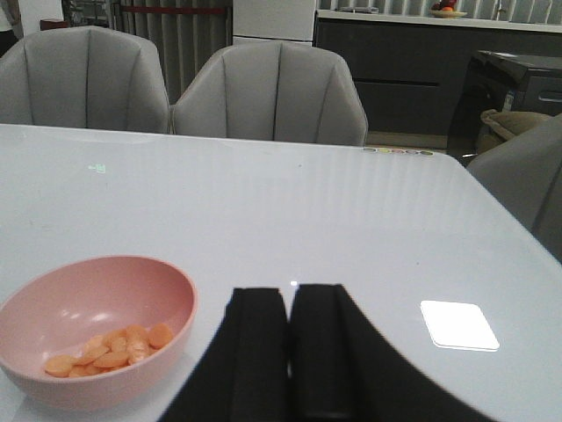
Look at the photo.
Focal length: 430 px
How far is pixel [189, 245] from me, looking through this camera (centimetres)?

50.7 centimetres

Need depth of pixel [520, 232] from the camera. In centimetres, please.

59.0 centimetres

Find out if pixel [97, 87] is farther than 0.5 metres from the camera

Yes

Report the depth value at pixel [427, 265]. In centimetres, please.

49.9 centimetres

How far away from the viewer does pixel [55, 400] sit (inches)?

10.3 inches

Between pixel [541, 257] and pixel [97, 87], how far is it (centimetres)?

108.3 centimetres

